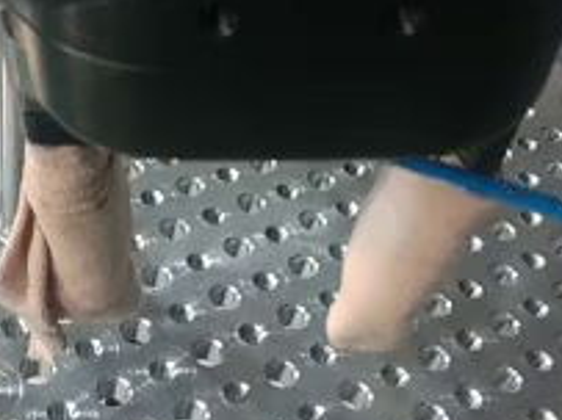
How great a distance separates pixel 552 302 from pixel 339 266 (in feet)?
0.217

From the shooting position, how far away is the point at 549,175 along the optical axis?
1.012ft

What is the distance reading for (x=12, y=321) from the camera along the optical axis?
215 mm

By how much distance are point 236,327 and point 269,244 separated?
34mm

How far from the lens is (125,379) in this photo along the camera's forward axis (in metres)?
0.210

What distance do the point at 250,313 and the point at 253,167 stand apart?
0.061 metres

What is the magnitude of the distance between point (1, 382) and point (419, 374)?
0.111 meters

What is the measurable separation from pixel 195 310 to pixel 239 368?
2.2 centimetres

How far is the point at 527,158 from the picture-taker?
12.31 inches

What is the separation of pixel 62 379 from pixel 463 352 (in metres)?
0.112

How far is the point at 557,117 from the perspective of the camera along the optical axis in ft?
1.105

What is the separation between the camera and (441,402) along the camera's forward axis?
0.228m

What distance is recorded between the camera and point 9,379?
0.202 m

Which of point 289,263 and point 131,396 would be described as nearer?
point 131,396

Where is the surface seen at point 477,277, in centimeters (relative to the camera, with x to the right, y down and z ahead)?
(6.0, 2.1, 26.5)

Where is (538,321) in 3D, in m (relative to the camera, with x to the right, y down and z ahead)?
(0.075, 0.033, 0.257)

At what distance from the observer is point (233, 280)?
241 millimetres

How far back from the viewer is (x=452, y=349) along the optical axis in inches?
9.51

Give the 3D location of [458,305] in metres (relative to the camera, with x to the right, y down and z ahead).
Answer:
(0.052, 0.028, 0.254)
